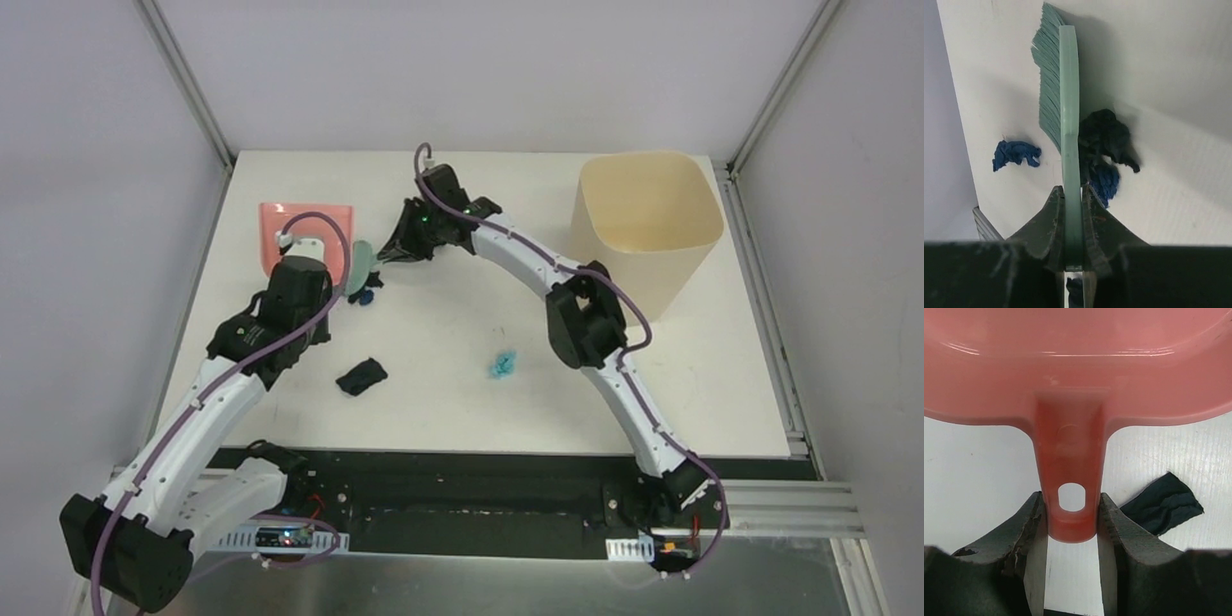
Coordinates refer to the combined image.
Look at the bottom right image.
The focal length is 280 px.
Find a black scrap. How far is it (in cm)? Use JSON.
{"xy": [1163, 504], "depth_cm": 28.0}
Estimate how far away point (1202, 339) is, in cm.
10.0
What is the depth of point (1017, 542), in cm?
8.1
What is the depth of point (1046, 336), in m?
0.105
